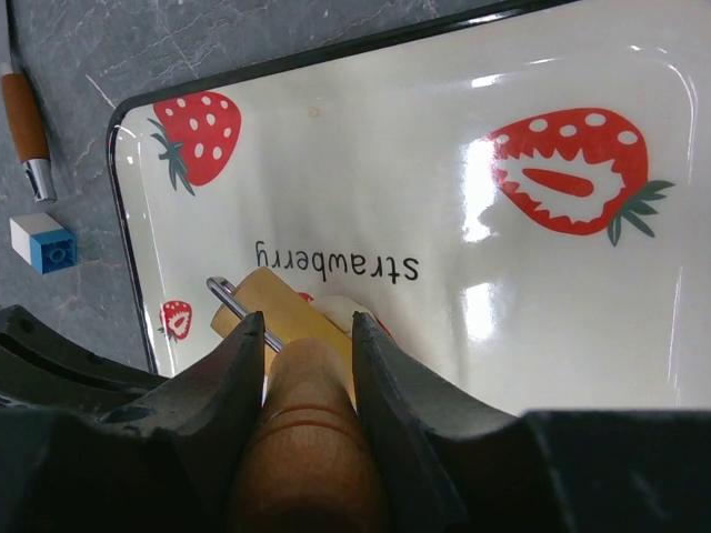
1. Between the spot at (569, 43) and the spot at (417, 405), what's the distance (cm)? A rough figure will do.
15
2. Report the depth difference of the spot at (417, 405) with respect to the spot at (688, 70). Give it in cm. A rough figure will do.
-8
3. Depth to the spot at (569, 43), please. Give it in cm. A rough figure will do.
18
